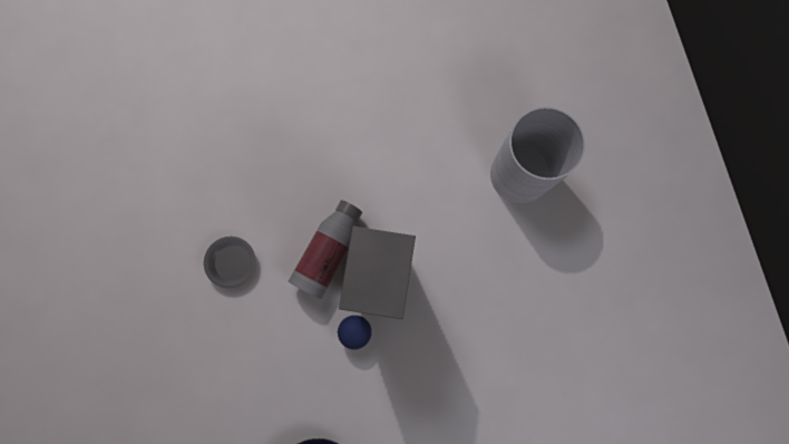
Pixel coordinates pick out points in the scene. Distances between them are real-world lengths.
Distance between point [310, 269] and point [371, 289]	6 inches
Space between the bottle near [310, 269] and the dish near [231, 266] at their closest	2 inches
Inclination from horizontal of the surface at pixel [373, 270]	0 degrees
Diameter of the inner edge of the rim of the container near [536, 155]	3 inches
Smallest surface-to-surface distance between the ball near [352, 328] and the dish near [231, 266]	5 inches
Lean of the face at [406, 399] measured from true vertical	90 degrees
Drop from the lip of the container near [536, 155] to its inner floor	4 inches
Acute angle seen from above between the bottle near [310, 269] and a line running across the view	62 degrees
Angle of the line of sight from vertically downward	12 degrees
